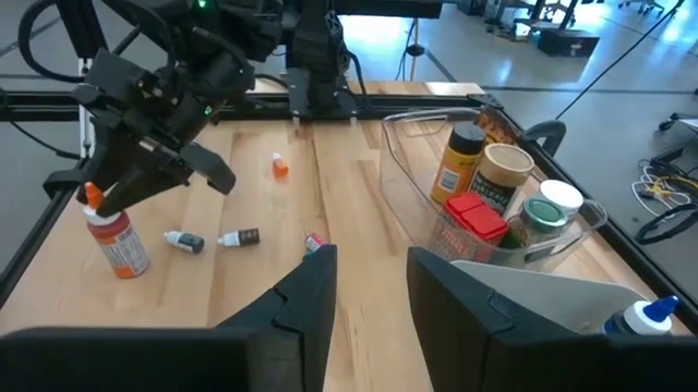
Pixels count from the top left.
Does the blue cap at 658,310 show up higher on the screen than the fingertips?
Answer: no
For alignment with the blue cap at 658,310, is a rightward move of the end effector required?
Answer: yes
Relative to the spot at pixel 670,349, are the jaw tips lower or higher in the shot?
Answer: higher
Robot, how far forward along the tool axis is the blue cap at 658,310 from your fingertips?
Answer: 0.123 metres
